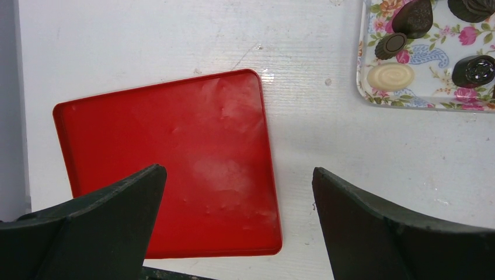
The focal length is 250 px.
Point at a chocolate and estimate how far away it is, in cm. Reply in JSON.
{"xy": [413, 20], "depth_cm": 21.4}
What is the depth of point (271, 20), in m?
0.25
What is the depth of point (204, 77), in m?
0.27
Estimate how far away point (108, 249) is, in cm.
9.0
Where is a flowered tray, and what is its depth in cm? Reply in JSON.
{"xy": [457, 39], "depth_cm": 22.4}
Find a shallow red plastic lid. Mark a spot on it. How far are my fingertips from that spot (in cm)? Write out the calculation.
Where the fingertips would meet: pixel (237, 172), depth ≈ 14.9 cm
Shallow red plastic lid: pixel (186, 125), depth ≈ 28.2 cm
Ahead = object depth − fingertip depth = 28.2 − 14.9 = 13.3 cm
Right of the fingertips ≈ -6.1 cm
Down from the fingertips ≈ -3.7 cm
Straight-line distance = √(ahead² + right² + down²) = √(13.3² + (-6.1)² + (-3.7)²) = 15.1 cm
